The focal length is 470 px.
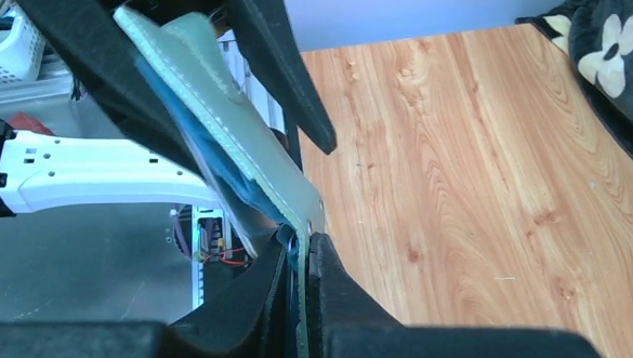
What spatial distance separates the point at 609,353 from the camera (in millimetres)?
474

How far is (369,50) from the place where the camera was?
2.308ft

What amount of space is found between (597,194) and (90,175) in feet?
1.858

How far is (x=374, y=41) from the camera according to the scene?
0.754 meters

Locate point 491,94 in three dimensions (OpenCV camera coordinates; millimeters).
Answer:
(246, -118, 649)

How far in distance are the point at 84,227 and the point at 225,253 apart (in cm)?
18.8

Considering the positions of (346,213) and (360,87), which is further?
(360,87)

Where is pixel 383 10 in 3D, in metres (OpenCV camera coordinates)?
(0.102, -0.255, 0.704)

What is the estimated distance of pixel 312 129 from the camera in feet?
0.607

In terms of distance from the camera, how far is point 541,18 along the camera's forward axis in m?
0.708

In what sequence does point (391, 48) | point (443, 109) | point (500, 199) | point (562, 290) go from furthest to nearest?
point (391, 48)
point (443, 109)
point (500, 199)
point (562, 290)

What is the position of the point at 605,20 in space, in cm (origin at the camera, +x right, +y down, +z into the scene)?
(37.5, -20.6, 59.5)

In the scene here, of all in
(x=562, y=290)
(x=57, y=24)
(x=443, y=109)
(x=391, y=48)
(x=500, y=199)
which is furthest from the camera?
(x=391, y=48)

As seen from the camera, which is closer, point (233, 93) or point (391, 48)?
point (233, 93)

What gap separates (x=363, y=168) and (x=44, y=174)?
35.7 centimetres

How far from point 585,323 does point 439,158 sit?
250 millimetres

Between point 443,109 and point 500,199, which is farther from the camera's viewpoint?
point 443,109

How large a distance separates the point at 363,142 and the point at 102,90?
47.9 cm

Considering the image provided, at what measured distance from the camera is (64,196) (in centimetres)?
42.0

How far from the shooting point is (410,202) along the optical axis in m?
0.574

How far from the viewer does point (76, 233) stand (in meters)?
0.580

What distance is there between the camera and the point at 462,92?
653 mm

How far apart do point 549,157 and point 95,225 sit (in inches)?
22.94
